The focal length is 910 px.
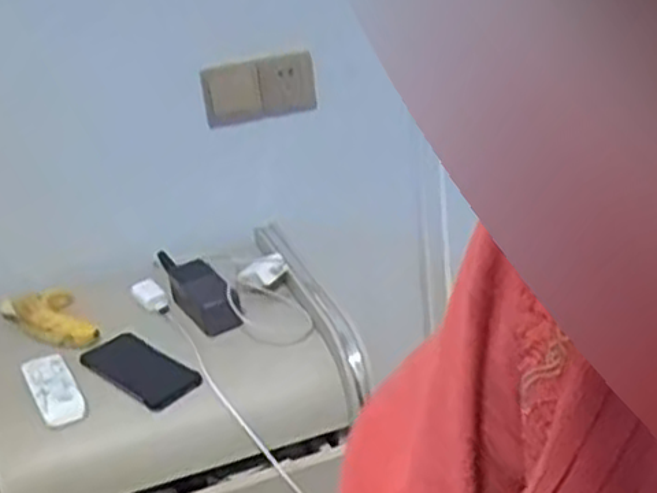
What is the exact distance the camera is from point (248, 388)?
1104mm

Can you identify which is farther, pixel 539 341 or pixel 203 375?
pixel 203 375

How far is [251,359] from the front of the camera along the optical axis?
1.13 metres

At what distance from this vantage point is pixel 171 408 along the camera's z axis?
107.1 cm

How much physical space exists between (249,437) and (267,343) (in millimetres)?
126

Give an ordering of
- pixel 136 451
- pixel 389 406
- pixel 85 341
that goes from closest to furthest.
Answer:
pixel 389 406 < pixel 136 451 < pixel 85 341

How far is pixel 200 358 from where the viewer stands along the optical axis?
1110 mm

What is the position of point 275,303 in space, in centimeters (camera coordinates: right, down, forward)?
(-7.0, 7.6, 121.7)

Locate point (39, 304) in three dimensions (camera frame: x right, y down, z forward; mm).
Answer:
(-395, 79, 1259)

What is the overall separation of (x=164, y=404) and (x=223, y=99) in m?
0.48

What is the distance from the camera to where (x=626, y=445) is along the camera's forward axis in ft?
0.83

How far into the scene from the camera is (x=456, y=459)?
328 millimetres

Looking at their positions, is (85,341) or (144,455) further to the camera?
(85,341)

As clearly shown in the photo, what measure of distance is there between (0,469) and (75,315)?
281mm

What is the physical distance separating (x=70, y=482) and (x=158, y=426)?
0.369 ft

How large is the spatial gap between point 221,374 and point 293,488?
16.0cm

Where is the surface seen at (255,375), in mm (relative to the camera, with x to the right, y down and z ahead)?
(-89, 157, 1114)

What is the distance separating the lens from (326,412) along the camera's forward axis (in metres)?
1.13

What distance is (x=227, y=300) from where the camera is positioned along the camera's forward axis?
3.889 ft

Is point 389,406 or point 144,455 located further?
point 144,455

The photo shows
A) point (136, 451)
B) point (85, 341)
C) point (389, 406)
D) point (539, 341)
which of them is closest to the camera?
point (539, 341)

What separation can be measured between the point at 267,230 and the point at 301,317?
0.839 ft

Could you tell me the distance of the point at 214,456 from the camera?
1.08 meters
